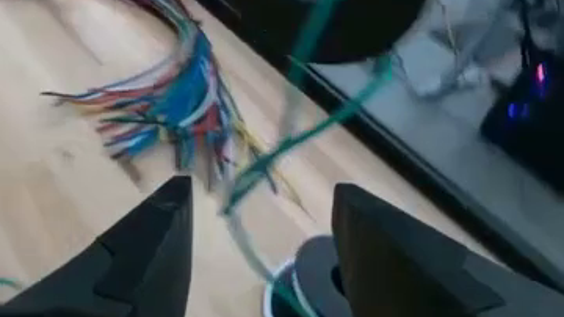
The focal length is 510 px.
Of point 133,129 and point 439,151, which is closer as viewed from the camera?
point 133,129

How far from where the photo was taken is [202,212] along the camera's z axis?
12.99 inches

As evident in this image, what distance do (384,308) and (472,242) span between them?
371 mm

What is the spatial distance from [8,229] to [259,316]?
0.145 meters

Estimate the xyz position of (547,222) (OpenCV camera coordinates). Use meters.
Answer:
(0.995, 0.233, 2.076)

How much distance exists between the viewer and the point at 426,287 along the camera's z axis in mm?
72

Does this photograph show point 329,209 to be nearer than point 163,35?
Yes

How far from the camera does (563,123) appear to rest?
2265mm

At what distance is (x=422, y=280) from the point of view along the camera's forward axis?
2.87 inches

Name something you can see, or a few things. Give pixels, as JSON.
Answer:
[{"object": "teal strand", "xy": [315, 126]}]

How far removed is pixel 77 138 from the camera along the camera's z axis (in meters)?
0.330

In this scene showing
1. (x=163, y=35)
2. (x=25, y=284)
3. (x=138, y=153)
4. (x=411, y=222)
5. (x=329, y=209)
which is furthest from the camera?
(x=163, y=35)

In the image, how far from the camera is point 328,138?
0.460 meters

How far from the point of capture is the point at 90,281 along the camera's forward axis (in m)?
0.062

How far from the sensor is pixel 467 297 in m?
0.066

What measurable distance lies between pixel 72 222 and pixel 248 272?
0.352 ft

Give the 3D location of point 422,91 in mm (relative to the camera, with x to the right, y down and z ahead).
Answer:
(686, -336, 2600)

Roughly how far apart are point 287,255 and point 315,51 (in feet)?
0.663
